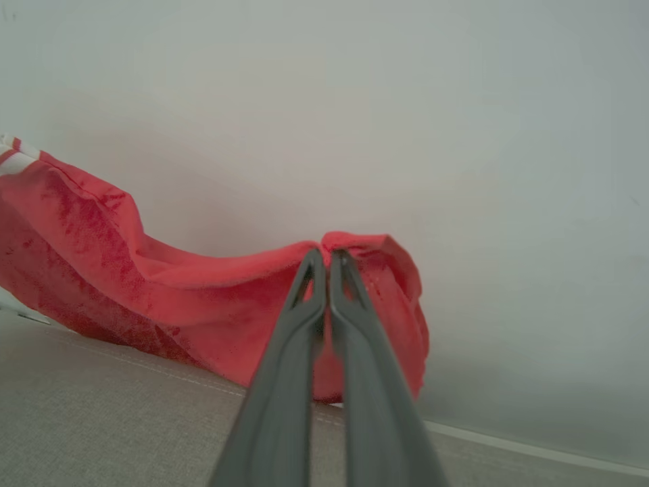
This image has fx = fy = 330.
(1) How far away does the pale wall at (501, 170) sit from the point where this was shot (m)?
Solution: 0.236 m.
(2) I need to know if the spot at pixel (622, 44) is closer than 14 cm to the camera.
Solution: No.
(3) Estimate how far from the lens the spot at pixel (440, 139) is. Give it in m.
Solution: 0.234 m.
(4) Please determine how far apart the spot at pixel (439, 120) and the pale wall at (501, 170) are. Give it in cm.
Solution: 5.8 cm.
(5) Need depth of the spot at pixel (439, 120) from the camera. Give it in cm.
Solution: 22.7 cm.
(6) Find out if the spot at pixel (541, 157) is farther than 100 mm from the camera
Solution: Yes.
